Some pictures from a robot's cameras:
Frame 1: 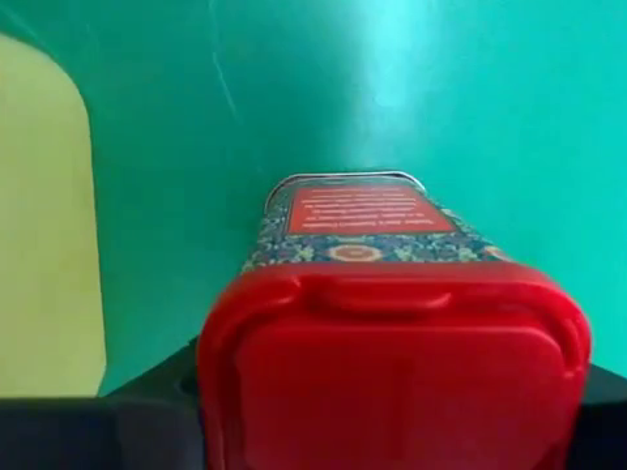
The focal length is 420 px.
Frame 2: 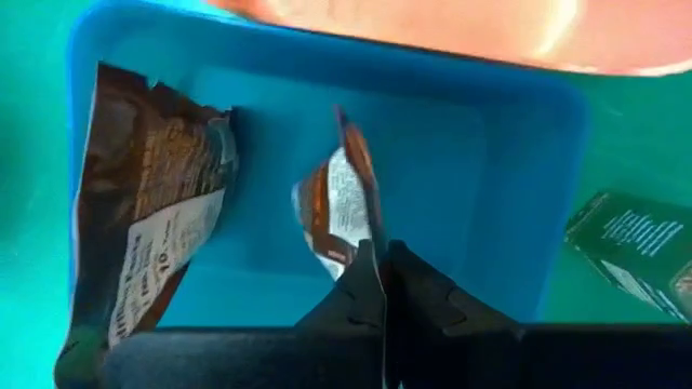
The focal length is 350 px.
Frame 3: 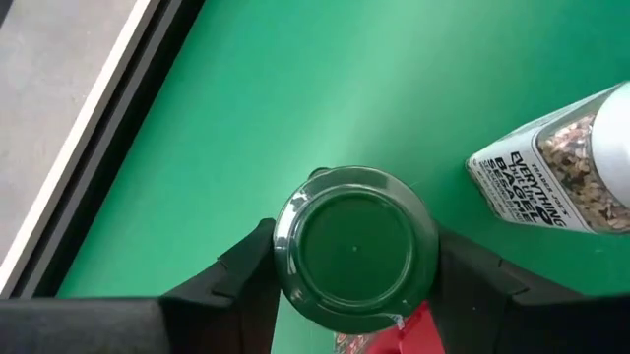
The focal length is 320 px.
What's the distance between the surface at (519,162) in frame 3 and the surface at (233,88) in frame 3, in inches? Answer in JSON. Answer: {"value_in": 6.5}
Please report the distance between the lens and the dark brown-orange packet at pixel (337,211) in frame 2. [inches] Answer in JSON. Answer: {"value_in": 5.2}
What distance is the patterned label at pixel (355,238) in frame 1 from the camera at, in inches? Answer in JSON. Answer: {"value_in": 2.7}
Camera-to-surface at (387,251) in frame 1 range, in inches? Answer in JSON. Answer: {"value_in": 2.5}
